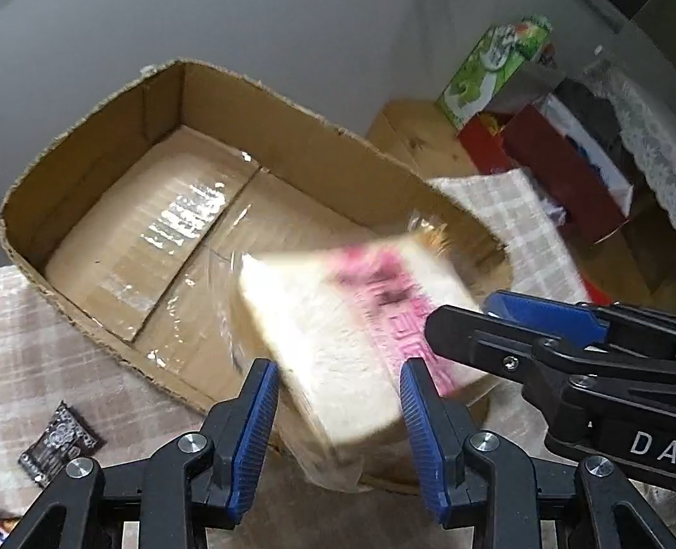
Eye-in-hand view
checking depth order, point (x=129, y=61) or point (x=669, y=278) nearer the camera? point (x=129, y=61)
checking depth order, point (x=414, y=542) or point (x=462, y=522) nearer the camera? point (x=462, y=522)
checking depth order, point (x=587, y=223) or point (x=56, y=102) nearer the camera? point (x=56, y=102)
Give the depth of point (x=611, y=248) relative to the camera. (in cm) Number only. 88.8
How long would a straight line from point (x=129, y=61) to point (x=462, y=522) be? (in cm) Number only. 61.0
